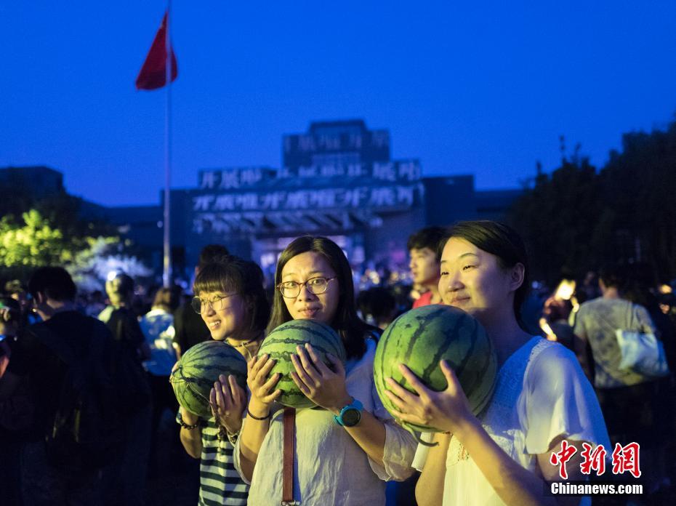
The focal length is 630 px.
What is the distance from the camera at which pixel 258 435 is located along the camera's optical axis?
2.84m

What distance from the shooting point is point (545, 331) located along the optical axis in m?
5.29

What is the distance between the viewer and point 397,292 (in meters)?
16.8

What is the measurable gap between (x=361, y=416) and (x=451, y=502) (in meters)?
0.50

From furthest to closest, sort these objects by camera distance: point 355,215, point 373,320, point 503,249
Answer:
point 355,215 > point 373,320 > point 503,249

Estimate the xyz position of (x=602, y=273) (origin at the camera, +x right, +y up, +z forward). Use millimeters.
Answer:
(2921, -228, 6891)

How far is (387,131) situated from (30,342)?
5747 cm

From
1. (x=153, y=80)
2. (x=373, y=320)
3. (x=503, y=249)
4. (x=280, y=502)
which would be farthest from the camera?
(x=153, y=80)

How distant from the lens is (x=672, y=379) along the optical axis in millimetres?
7957

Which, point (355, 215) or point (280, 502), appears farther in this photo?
point (355, 215)

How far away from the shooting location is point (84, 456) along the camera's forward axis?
4.76 m

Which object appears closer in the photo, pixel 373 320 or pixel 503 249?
pixel 503 249

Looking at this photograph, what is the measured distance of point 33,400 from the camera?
189 inches

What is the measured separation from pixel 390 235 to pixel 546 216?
584 inches

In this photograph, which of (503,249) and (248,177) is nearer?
(503,249)

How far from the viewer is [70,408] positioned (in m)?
4.70

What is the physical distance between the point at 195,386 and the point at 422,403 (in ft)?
4.65

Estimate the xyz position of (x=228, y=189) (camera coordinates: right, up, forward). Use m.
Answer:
(-8.52, 4.95, 48.66)

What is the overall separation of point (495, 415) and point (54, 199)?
40645 mm

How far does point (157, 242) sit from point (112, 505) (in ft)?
197

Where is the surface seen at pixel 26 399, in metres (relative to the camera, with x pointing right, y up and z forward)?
(-2.40, -1.13, 4.82)

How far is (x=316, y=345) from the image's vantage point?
246 cm

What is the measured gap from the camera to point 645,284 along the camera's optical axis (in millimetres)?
6781
